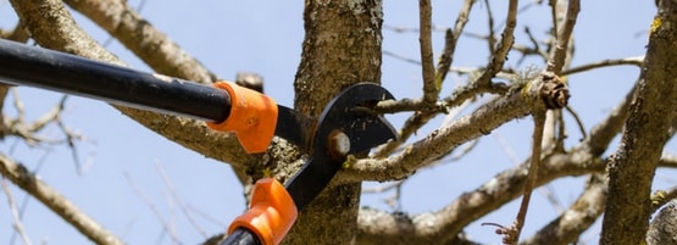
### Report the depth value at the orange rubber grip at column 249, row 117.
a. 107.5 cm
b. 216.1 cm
a

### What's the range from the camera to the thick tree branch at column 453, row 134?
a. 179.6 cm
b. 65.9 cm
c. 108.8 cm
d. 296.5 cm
c

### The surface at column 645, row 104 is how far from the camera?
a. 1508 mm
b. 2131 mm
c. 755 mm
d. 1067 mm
d

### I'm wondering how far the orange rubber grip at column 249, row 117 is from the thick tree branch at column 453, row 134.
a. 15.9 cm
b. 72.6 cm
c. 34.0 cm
a

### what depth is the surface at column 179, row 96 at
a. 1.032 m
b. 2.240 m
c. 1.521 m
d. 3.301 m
a

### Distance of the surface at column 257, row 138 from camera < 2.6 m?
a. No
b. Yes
b

